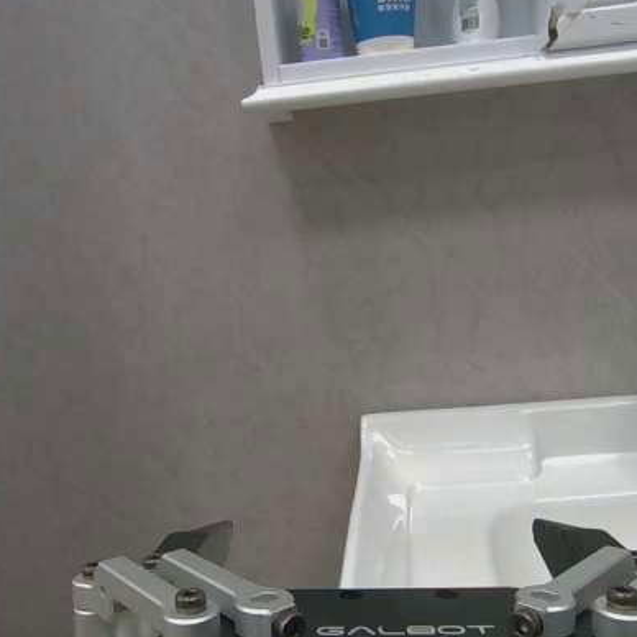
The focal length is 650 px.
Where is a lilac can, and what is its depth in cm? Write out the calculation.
Pixel: (320, 38)
Edge pixels: (297, 22), (340, 18)
Apparent span = √((340 − 297)² + (22 − 18)²) = 43 px
True span ≈ 4.5 cm
Depth = focal length × true span ÷ apparent span = 650 × 4.5 ÷ 43 = 68.0 cm
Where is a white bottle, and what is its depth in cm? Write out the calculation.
Pixel: (476, 15)
Edge pixels: (453, 12), (498, 12)
Apparent span = 498 − 453 = 45 px
True span ≈ 4.4 cm
Depth = focal length × true span ÷ apparent span = 650 × 4.4 ÷ 45 = 63.6 cm
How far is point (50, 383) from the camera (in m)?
0.878
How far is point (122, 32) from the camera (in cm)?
73.9
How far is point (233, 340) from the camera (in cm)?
83.8
